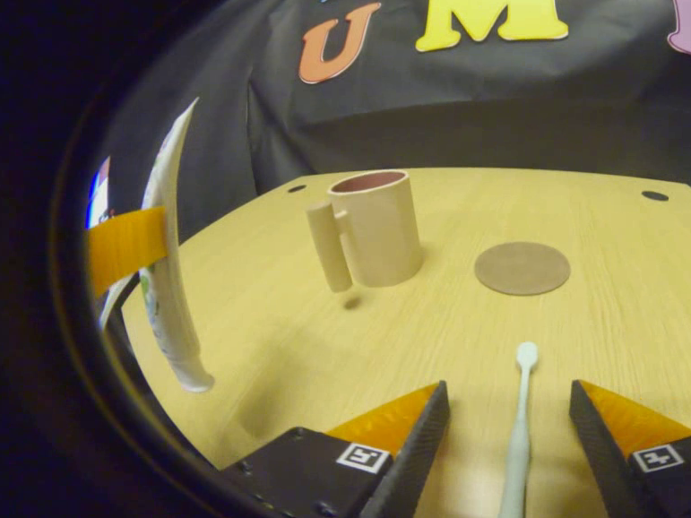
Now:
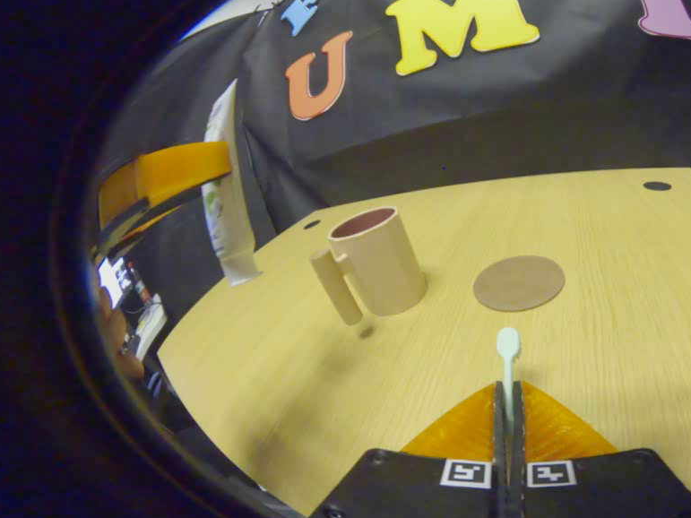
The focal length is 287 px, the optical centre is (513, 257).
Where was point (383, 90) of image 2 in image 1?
[397, 64]
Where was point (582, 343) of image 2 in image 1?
[592, 333]
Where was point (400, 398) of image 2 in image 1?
[390, 380]
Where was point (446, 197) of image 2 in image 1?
[442, 178]
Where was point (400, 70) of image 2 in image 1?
[419, 46]
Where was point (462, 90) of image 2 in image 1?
[477, 73]
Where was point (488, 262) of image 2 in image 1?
[489, 243]
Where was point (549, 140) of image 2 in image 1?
[555, 136]
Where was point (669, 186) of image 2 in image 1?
[666, 198]
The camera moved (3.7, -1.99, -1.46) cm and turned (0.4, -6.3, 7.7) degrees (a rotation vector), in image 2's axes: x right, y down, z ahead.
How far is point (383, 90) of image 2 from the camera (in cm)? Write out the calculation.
In image 1: (397, 64)
Lens distortion: too large to triangulate
Estimated depth ~ 60.0 cm
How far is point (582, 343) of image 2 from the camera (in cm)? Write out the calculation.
In image 1: (592, 333)
Lens distortion: too large to triangulate
Estimated depth ~ 21.4 cm
